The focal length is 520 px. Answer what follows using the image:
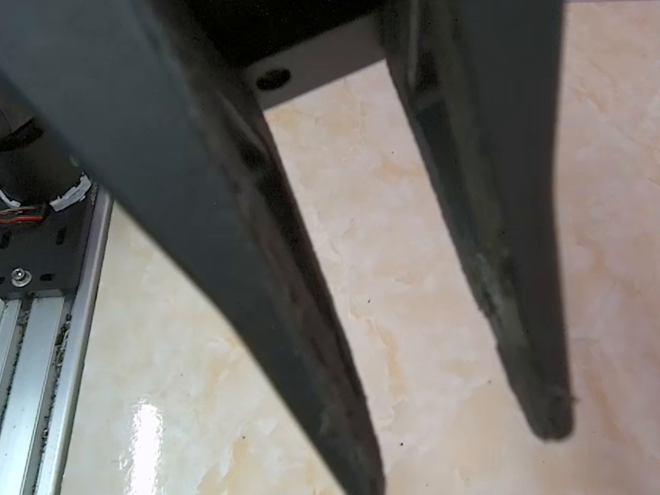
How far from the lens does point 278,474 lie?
31.9 cm

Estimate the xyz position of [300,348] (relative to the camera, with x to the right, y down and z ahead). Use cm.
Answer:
(-0.3, 1.2, 6.5)

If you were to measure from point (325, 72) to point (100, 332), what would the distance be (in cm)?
32.7

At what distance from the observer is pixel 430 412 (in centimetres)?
33.6

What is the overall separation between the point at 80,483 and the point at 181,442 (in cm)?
6.2

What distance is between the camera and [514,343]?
0.069m

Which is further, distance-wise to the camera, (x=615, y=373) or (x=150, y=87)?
(x=615, y=373)

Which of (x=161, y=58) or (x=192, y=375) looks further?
(x=192, y=375)

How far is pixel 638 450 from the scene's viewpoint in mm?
315

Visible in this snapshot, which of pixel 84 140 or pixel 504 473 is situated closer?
pixel 84 140

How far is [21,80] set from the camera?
0.190 ft

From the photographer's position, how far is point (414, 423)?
0.333 m

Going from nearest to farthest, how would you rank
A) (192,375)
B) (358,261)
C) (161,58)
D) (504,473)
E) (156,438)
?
(161,58), (504,473), (156,438), (192,375), (358,261)

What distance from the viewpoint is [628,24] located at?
57.9 cm

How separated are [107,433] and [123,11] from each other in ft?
1.104

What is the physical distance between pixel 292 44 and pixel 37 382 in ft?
1.139

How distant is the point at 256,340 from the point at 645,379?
1.214 feet

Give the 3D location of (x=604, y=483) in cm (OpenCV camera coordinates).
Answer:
(17.6, 14.1, 30.4)

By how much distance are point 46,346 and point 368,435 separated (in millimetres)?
364

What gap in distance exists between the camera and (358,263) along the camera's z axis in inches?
15.99

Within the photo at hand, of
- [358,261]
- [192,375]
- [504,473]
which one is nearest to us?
[504,473]

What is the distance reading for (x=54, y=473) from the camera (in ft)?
1.072

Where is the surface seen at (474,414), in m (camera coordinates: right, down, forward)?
(0.098, 0.107, 0.334)
